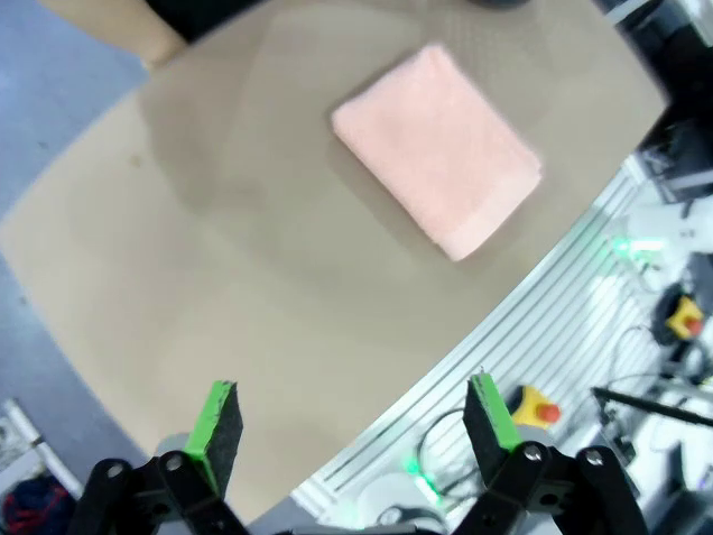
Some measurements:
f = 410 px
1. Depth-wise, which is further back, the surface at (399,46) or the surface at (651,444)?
surface at (651,444)
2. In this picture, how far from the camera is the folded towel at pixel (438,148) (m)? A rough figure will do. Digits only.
0.52
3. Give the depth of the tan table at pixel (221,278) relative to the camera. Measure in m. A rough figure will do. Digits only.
0.52
